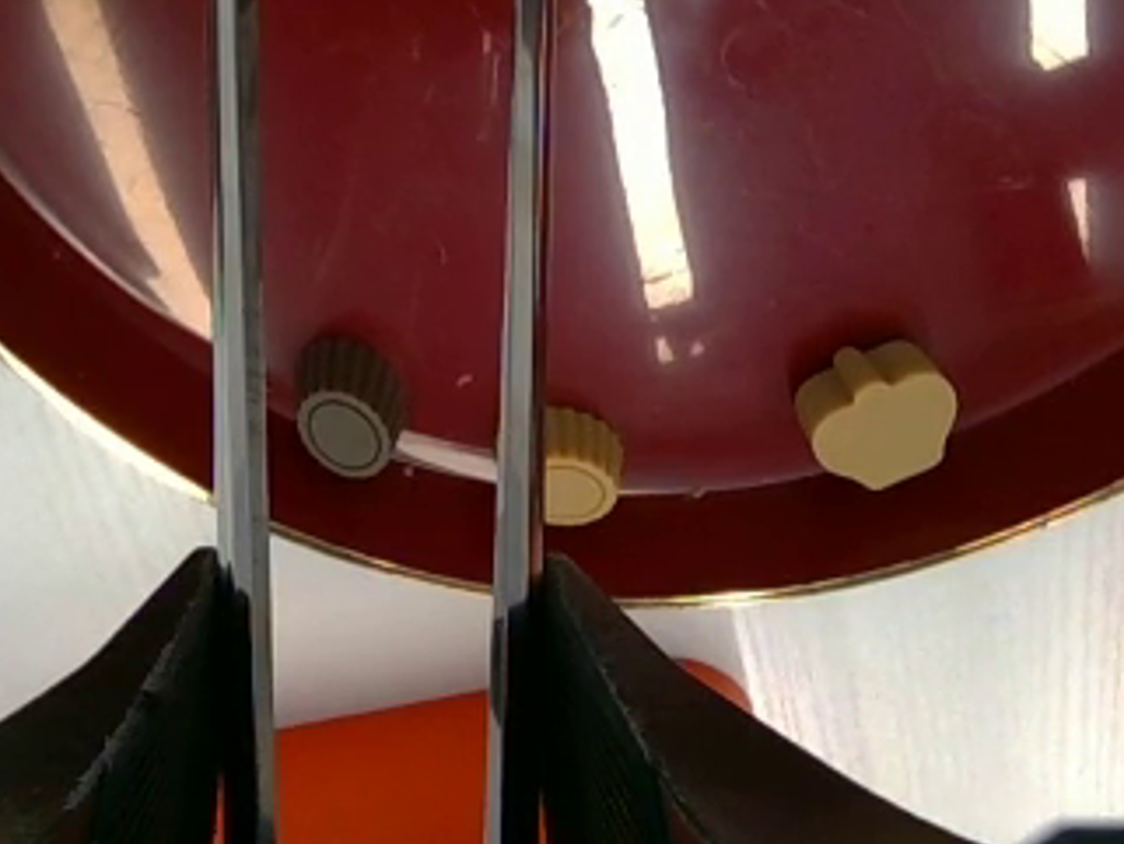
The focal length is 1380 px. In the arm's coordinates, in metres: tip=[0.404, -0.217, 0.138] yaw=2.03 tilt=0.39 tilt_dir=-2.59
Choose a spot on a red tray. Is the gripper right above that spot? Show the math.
Red tray: pixel (1024, 12)
Spot straight below the gripper: (410, 212)
Gap right in the image ≈ 0.104 m
Gap up in the image ≈ 0.038 m
Image right, in the arm's axes = (cos(yaw), sin(yaw)) = (cos(2.03), sin(2.03)) = (-0.443, 0.896)
Image up, in the arm's axes = (-sin(yaw), cos(yaw)) = (-0.896, -0.443)
Move = gap right × image right + gap up × image up = 0.104 × (-0.443, 0.896) + 0.038 × (-0.896, -0.443) = (-0.080, 0.076) m
Target = tip + move = (0.404, -0.217) + (-0.080, 0.076) = (0.324, -0.141) m
Length of the move = √((-0.080)² + 0.076²) = 0.110 m
Lined up (within 0.02 m)? 0.110 ≥ 0.02, so no
